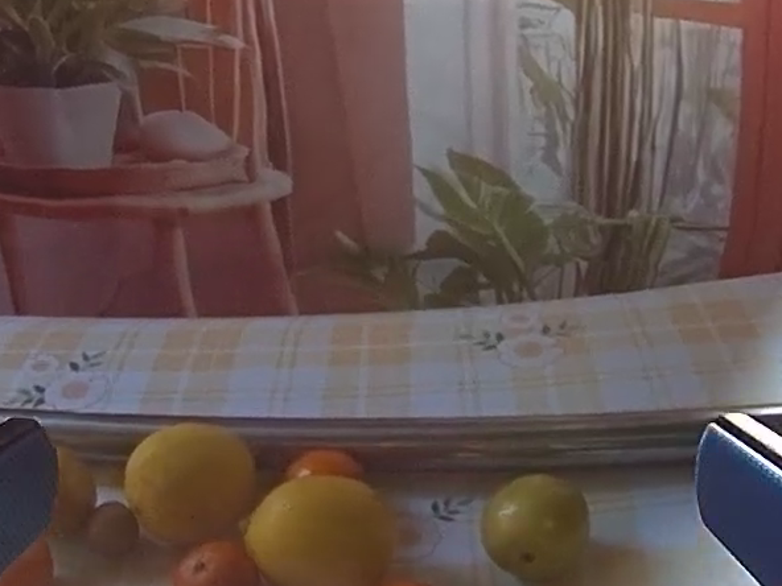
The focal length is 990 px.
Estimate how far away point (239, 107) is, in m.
0.86
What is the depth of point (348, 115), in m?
0.86
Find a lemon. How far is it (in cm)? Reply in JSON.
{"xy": [192, 477], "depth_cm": 42.4}
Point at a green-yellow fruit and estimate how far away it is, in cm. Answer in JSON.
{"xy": [536, 524], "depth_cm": 39.3}
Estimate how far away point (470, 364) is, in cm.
56.3
